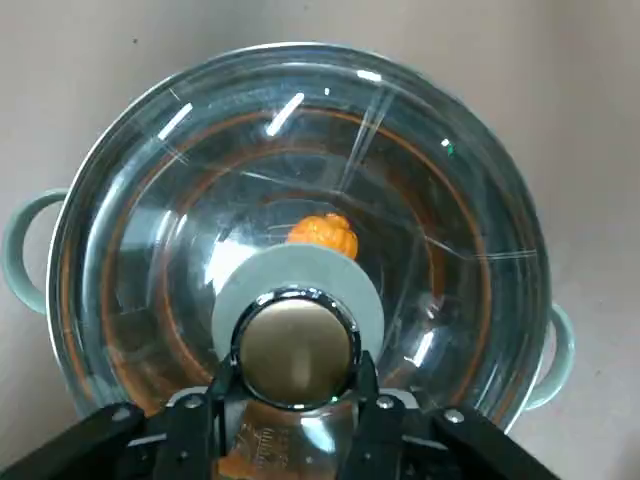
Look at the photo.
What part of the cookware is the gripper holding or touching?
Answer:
The lid's knob
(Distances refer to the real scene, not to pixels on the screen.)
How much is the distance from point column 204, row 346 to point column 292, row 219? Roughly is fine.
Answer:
9 cm
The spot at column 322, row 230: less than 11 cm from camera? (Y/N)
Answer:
N
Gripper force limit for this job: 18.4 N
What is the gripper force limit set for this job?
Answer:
18.4 N
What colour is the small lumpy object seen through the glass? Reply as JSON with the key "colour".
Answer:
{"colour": "orange"}
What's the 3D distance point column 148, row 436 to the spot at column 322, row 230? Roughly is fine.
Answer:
14 cm
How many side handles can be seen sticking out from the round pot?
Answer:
Two
